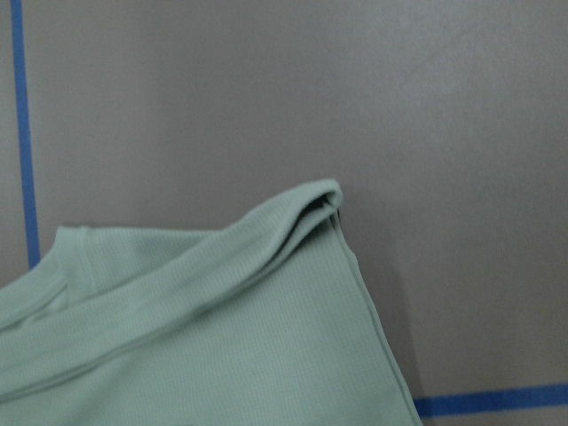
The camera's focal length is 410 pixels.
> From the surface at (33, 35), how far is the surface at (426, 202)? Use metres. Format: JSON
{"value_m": 0.304}
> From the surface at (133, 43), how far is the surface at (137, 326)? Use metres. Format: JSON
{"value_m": 0.187}
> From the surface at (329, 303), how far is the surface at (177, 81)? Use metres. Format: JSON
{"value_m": 0.169}
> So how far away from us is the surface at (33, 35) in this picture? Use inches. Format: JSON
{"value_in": 12.0}
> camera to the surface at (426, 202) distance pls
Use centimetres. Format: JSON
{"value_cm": 21.6}
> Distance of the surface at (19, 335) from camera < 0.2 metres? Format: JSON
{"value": false}
